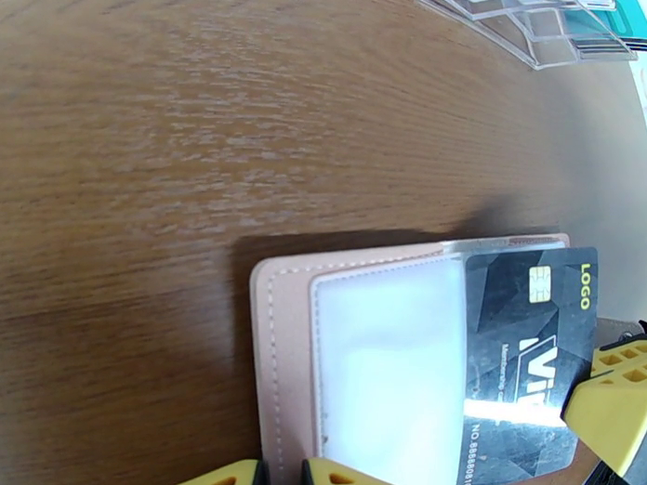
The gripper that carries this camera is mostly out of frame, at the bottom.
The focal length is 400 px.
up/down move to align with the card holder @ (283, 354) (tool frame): Up 2.9 cm.
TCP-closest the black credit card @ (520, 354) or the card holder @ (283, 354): The card holder.
